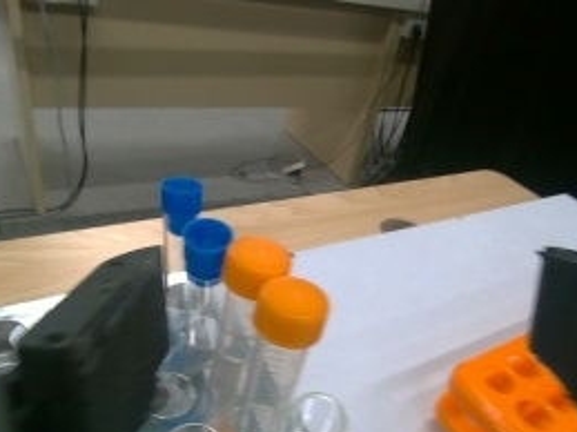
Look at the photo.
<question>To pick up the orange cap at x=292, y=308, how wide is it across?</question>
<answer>1.9 centimeters.</answer>
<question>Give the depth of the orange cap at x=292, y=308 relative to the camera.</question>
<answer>13.4 centimeters.</answer>
